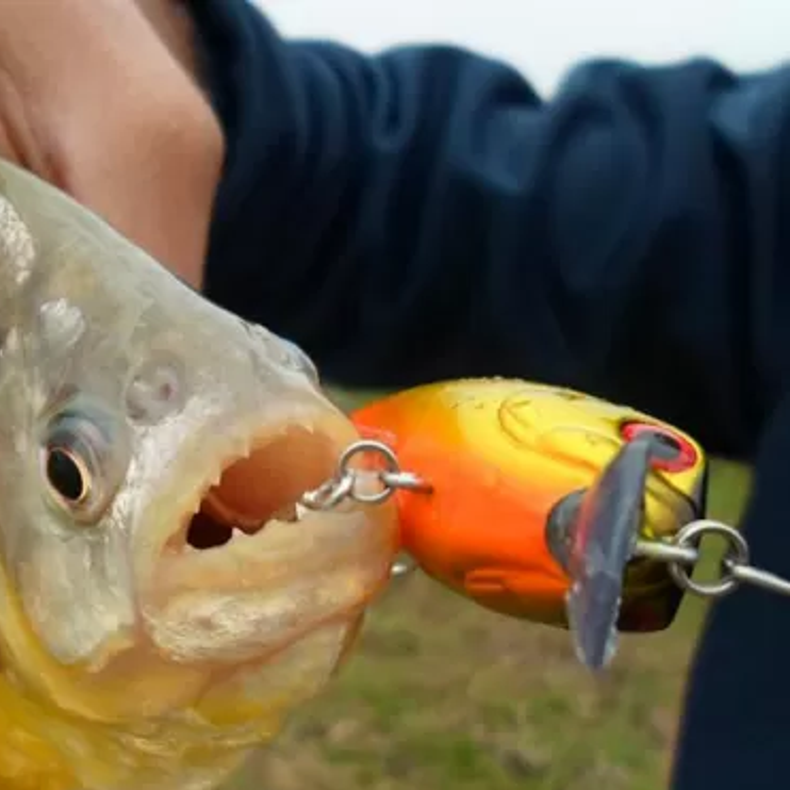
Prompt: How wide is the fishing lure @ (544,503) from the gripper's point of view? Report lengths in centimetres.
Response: 2.9 centimetres

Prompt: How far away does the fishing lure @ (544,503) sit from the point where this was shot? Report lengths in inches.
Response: 11.7 inches

